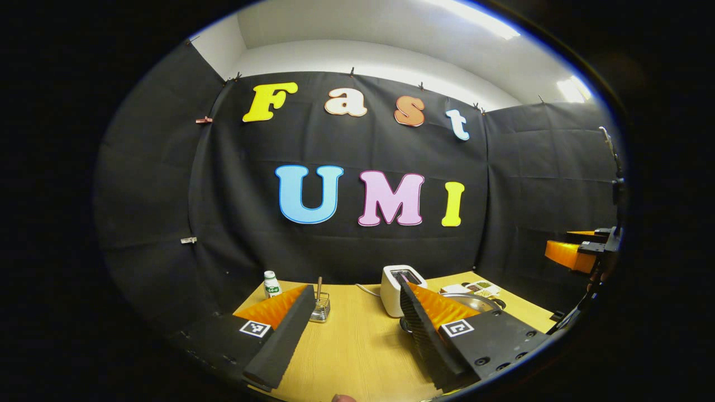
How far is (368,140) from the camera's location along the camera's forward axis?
36.37 inches

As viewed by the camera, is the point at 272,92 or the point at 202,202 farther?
the point at 272,92

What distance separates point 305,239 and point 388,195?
503 millimetres

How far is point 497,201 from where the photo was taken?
104.2 centimetres

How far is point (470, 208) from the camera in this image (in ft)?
3.445

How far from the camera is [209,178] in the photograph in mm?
716

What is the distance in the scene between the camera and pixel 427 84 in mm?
1031

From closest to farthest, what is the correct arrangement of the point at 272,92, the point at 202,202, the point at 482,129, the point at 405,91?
the point at 202,202 → the point at 272,92 → the point at 405,91 → the point at 482,129

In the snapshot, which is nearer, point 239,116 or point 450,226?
point 239,116

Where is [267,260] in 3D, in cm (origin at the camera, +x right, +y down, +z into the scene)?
(-45.8, 32.7, 80.3)

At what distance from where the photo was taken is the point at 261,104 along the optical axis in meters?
0.798

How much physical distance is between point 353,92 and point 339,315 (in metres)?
1.312

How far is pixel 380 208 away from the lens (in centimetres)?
93.2

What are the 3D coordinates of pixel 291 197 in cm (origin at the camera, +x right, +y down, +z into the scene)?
(-32.2, -4.1, 84.1)

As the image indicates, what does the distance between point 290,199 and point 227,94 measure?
38.58 inches

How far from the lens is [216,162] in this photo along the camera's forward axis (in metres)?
0.731

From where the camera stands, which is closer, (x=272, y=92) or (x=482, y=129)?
(x=272, y=92)

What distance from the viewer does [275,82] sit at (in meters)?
0.814

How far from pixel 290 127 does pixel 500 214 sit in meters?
1.543

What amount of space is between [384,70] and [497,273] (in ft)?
6.262

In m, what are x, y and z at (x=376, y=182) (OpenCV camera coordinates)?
(0.103, -0.134, 0.928)

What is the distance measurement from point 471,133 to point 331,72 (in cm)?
114.4

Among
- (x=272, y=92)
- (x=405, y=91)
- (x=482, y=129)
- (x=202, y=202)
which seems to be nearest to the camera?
(x=202, y=202)
